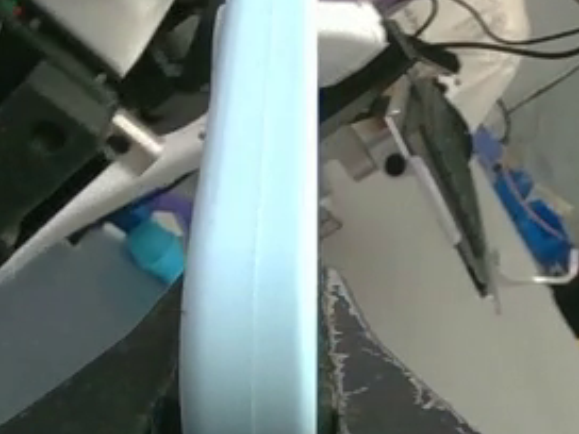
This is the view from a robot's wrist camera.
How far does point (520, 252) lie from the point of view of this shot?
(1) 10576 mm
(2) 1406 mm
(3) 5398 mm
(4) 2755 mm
(4)
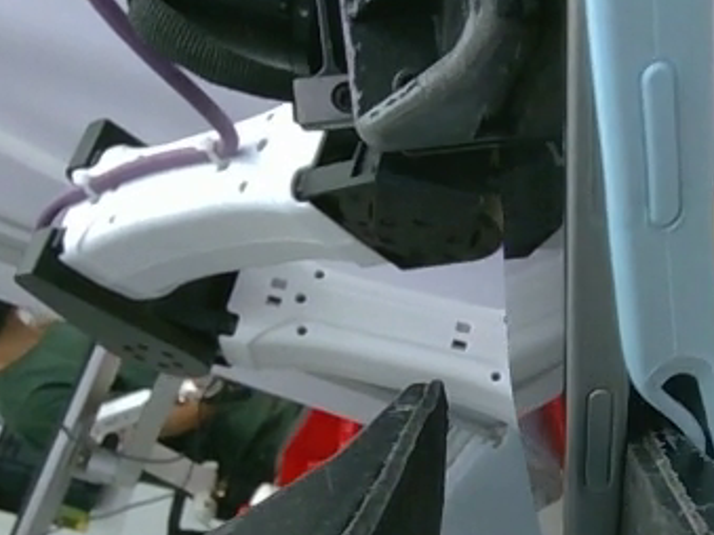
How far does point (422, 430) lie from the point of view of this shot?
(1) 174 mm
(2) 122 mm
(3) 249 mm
(2)
